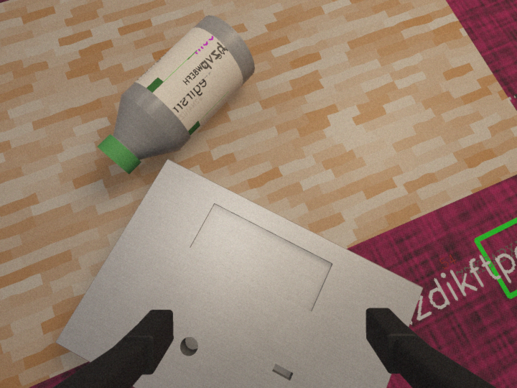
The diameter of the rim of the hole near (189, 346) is 12 mm.
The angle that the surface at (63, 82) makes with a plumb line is 90 degrees.
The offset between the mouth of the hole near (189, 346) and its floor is 19 mm.
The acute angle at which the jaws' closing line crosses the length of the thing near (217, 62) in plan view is 49 degrees.
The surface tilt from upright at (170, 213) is 90 degrees.
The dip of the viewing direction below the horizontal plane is 76 degrees.
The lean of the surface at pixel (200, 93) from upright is 43 degrees.
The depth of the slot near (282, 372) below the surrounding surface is 7 mm.
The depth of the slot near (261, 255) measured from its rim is 3 mm.
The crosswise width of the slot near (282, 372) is 5 mm.
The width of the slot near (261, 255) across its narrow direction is 36 mm.
